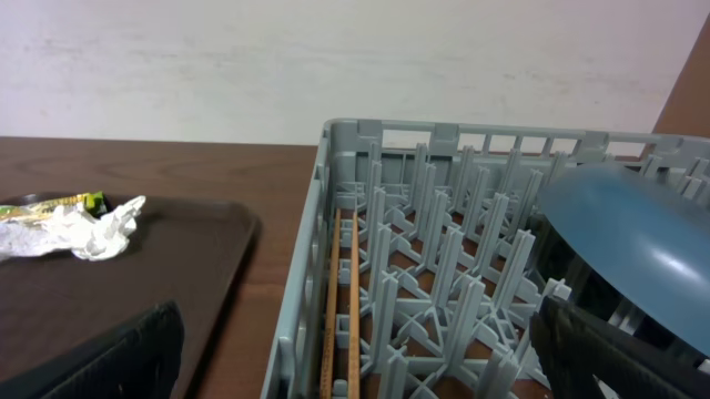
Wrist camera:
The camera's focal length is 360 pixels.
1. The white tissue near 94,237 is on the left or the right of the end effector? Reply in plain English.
Compared with the jaws, the white tissue near 94,237 is off to the left.
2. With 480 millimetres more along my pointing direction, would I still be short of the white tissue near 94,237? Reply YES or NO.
NO
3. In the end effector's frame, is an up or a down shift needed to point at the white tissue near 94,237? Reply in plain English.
For pointing at the white tissue near 94,237, the required vertical shift in the gripper's frame is down.
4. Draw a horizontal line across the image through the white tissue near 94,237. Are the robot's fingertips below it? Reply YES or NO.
YES.
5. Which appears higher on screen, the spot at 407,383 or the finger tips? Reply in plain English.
The finger tips are higher in the picture.
